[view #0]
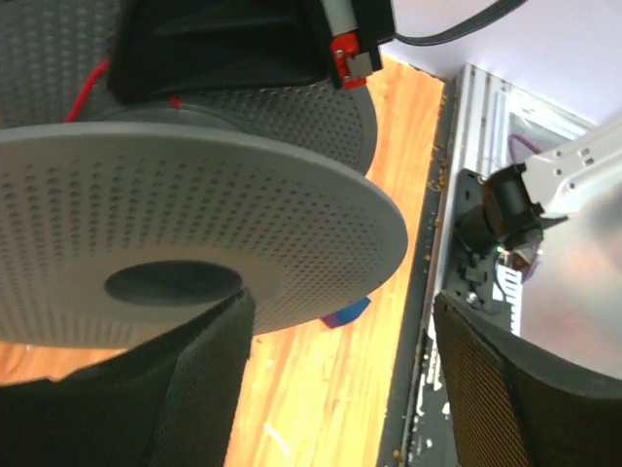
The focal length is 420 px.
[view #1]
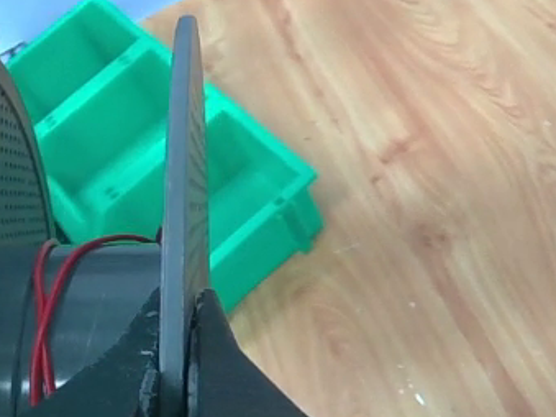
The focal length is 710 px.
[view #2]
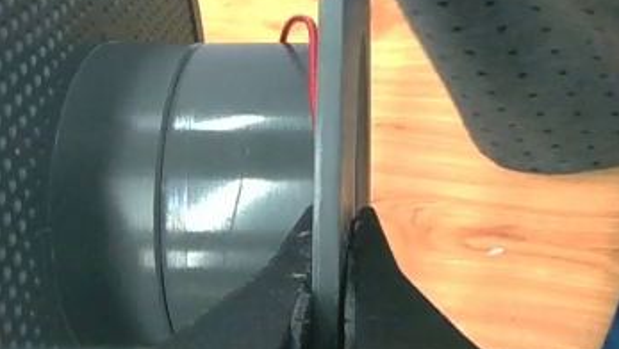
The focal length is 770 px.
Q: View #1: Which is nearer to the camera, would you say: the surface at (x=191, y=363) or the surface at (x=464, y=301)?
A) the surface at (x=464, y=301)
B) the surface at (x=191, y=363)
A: B
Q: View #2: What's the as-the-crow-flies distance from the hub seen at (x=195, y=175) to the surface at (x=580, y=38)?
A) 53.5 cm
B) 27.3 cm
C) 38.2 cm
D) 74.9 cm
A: B
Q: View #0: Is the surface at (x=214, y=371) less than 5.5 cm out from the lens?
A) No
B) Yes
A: A
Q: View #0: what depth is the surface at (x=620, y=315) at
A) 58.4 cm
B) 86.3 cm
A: A
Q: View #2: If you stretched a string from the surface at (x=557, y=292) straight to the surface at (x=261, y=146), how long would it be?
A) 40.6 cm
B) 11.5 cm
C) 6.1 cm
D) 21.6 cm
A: A
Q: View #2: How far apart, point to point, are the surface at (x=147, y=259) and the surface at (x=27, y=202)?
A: 2.7 cm.
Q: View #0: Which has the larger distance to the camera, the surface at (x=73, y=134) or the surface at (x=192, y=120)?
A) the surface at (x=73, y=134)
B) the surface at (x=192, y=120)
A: B
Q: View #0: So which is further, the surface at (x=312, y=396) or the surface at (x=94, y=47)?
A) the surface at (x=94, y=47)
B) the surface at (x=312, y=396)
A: B
